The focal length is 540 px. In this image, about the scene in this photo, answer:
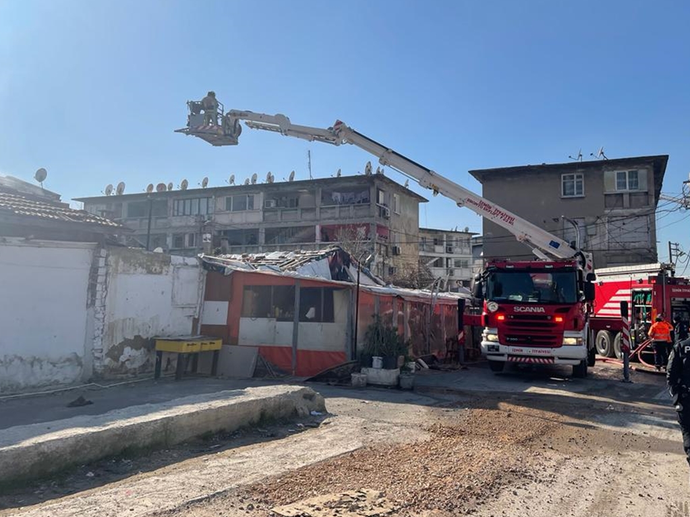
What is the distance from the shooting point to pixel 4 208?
1054 cm

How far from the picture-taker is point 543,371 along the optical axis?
16511mm

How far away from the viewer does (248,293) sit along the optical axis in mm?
15105

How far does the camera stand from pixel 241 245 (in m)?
47.0

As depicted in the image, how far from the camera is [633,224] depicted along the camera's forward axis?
109 feet

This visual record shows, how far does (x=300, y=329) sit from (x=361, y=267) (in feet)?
19.7

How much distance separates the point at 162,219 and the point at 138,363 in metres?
40.4

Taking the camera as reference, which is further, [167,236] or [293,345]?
[167,236]

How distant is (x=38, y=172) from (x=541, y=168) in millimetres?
29415

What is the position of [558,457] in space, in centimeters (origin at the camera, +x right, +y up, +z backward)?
(281, -261, -708)

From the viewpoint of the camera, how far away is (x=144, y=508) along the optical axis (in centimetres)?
483

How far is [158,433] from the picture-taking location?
6.68 m

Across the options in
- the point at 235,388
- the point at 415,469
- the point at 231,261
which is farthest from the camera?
the point at 231,261

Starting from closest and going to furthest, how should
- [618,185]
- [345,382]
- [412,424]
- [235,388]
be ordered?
[412,424], [235,388], [345,382], [618,185]

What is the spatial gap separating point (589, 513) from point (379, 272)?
37002 millimetres

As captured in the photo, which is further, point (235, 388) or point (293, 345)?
point (293, 345)

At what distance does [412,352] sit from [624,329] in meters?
6.38

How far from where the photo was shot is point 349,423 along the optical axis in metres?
8.68

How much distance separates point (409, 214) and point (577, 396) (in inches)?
1504

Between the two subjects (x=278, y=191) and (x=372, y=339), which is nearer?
(x=372, y=339)

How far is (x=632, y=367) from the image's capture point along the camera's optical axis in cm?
1824

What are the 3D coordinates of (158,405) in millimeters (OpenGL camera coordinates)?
(-2611, -2058, -7758)

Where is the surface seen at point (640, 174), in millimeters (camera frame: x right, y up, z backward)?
(18696, 5331, -33507)
